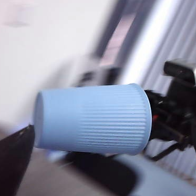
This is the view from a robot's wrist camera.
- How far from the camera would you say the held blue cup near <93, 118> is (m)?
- approx. 0.239 metres
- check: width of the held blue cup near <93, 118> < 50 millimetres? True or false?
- false
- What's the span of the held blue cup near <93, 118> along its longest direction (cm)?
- approx. 12.2 centimetres
